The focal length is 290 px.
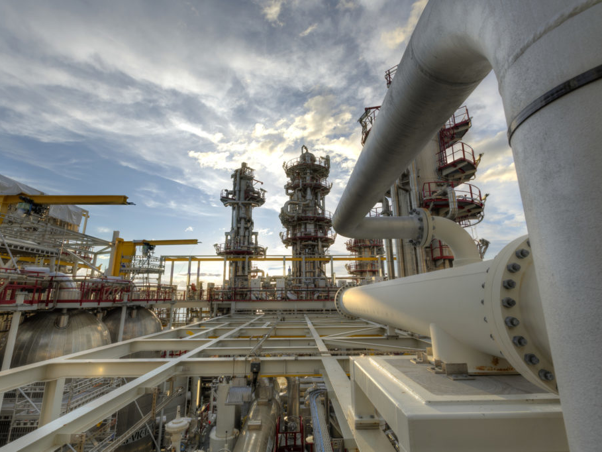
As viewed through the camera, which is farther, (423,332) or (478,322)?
(423,332)

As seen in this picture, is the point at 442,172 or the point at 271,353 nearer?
the point at 271,353

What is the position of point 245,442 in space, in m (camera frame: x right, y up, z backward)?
(-1.44, -5.65, -7.51)

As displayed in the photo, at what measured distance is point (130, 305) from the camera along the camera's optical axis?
43.0 feet

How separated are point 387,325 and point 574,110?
654cm

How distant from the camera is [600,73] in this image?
30.3 inches

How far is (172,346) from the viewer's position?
5.97 meters

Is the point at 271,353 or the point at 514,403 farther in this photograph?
the point at 271,353

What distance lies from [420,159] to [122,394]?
513 inches

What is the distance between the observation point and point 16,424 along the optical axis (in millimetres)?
7808

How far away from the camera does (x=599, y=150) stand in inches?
30.4

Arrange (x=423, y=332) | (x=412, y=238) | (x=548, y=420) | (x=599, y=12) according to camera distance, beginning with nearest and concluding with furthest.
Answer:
(x=599, y=12), (x=548, y=420), (x=423, y=332), (x=412, y=238)

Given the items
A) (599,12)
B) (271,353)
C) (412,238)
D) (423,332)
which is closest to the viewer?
(599,12)

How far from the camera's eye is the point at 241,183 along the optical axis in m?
26.4

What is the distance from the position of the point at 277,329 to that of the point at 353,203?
5.76m

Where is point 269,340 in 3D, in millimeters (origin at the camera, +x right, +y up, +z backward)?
(-693, -2586, -6499)

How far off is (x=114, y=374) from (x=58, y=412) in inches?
37.6

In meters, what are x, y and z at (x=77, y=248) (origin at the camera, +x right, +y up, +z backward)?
(-9.81, -1.00, -12.69)

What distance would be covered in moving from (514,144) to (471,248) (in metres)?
2.27

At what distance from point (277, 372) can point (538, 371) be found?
387cm

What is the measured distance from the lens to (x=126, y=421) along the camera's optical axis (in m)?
10.6

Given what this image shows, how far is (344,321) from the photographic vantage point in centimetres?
1004

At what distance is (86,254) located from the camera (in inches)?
636
